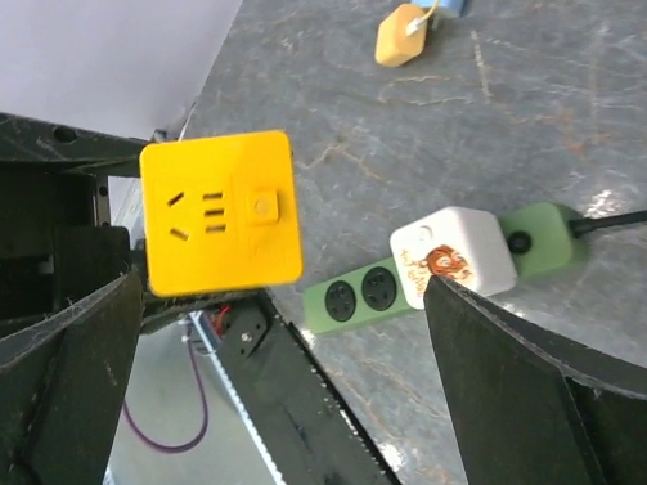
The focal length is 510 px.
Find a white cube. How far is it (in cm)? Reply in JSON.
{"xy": [457, 243], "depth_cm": 31.4}
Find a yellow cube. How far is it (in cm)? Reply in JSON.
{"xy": [220, 194], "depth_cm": 19.2}
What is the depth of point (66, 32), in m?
0.652
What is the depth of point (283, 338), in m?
0.545
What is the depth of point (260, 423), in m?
0.556
